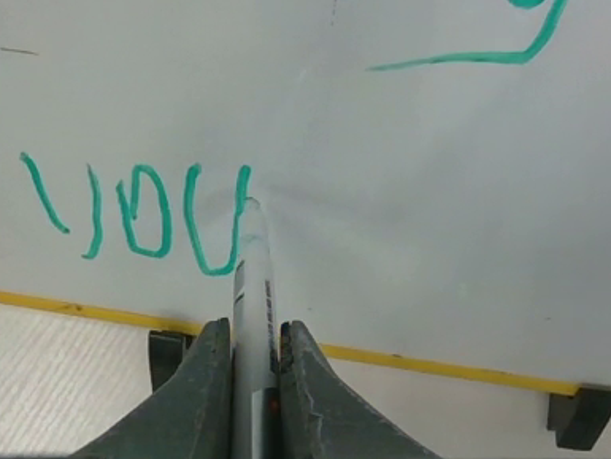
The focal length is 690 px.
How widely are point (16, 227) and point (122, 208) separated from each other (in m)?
0.044

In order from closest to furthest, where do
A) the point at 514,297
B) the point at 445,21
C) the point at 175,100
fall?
1. the point at 445,21
2. the point at 175,100
3. the point at 514,297

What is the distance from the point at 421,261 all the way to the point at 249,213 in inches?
2.33

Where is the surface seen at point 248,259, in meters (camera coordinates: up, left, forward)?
(-0.008, 0.014, 0.171)

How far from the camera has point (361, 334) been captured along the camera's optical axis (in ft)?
0.812

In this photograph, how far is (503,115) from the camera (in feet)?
0.621

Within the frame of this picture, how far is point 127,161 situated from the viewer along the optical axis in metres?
0.214

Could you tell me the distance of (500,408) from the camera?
27.7 centimetres

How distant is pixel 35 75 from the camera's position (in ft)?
0.652

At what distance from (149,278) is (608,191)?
0.152m

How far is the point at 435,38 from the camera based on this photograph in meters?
0.178

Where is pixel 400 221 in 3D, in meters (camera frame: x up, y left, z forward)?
(0.002, -0.029, 0.215)

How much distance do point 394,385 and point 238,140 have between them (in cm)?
12.8

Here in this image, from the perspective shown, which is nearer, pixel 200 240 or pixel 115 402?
pixel 200 240

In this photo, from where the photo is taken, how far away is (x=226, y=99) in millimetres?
196

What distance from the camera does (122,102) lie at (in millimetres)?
201

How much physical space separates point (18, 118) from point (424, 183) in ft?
0.412

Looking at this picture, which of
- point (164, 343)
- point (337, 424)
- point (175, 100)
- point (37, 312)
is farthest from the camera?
point (37, 312)

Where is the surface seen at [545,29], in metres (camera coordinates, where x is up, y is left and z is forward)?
(0.049, -0.058, 0.173)

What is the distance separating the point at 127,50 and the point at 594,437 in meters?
0.213

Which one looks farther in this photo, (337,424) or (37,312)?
(37,312)

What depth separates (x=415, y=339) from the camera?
0.806ft

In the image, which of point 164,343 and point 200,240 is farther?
point 164,343
